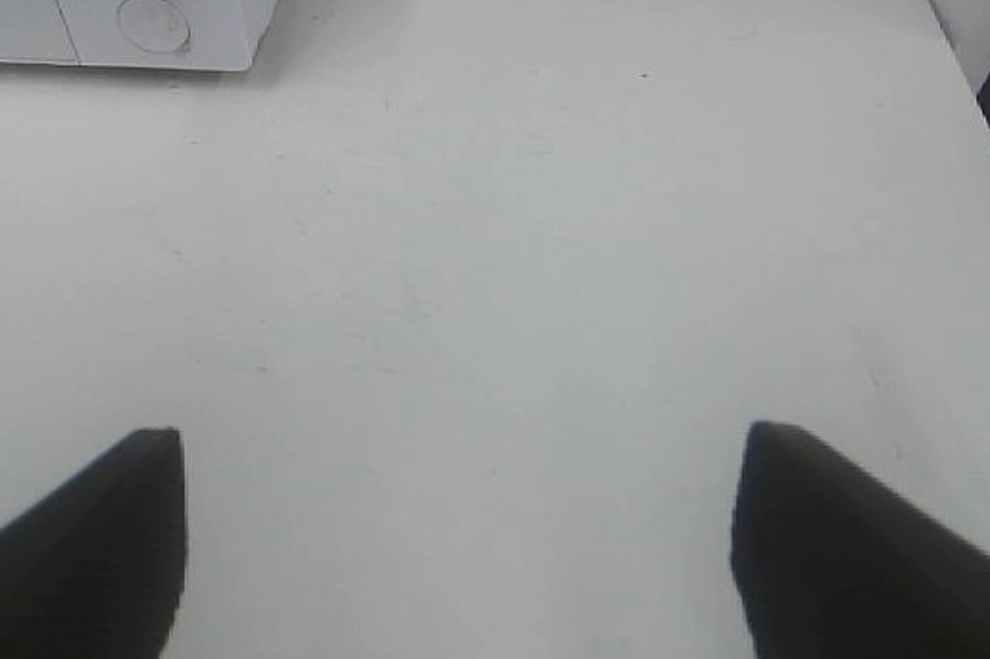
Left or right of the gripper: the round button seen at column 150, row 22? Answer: Left.
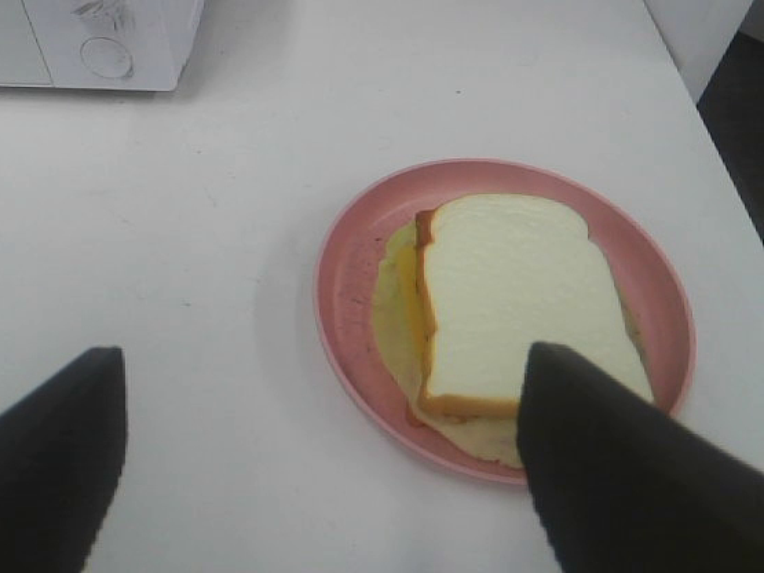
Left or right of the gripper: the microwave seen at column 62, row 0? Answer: Left.
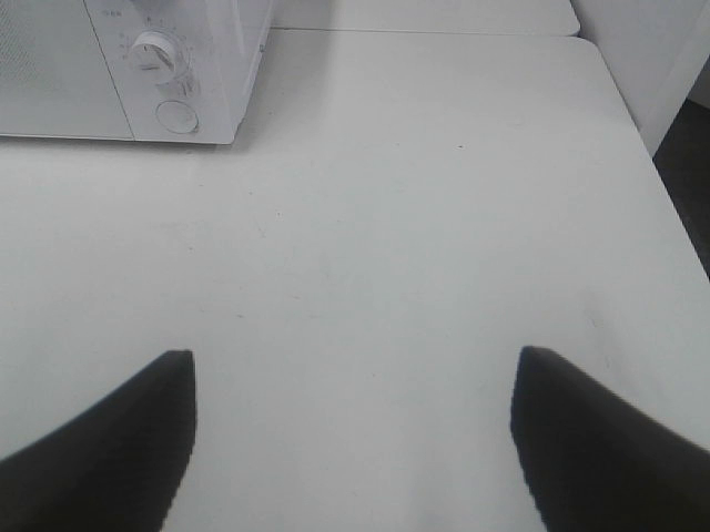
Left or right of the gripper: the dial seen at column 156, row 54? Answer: Left.
